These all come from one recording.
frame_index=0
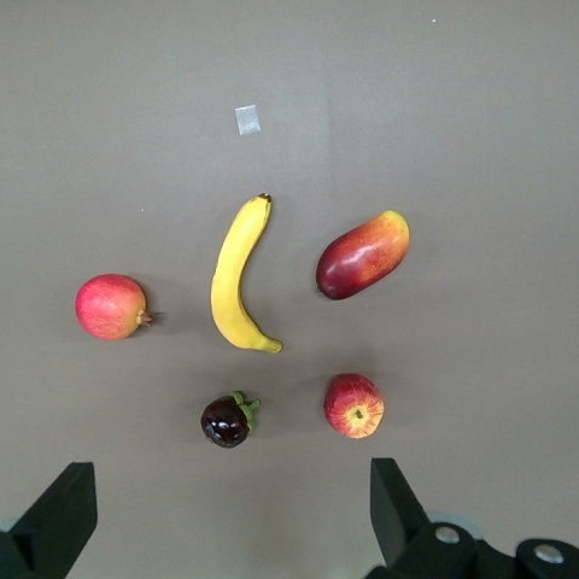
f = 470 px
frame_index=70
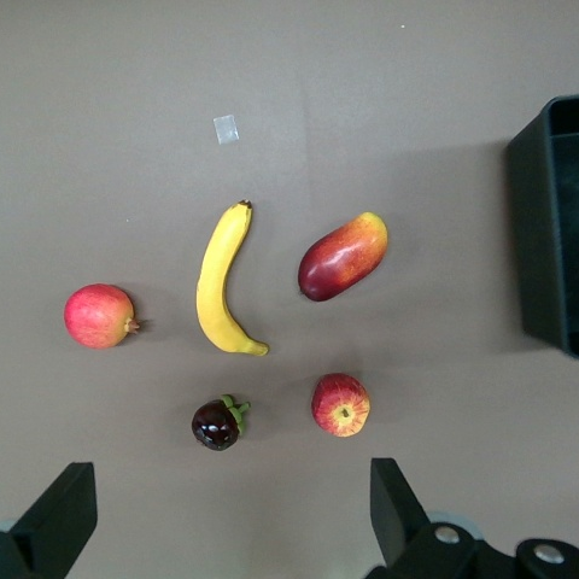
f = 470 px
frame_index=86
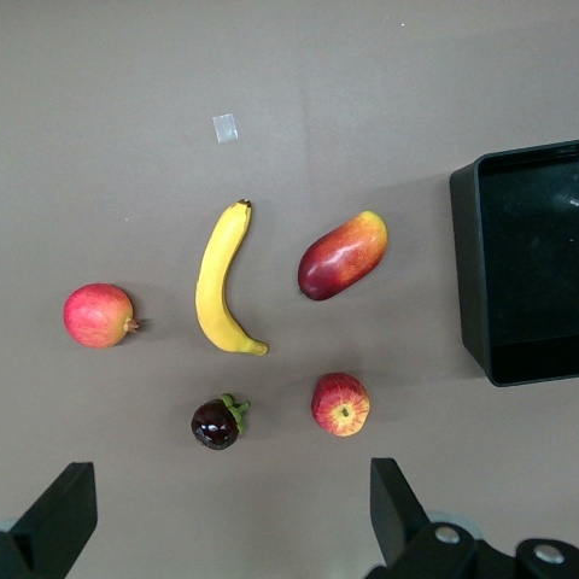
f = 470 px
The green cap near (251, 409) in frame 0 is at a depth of 583 mm.
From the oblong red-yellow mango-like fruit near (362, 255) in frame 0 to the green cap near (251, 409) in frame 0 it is 236 mm.
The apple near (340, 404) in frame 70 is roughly 67 mm across.
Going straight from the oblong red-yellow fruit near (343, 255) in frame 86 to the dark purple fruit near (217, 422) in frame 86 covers 249 mm.
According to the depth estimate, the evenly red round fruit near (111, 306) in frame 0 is 515 mm from the camera.
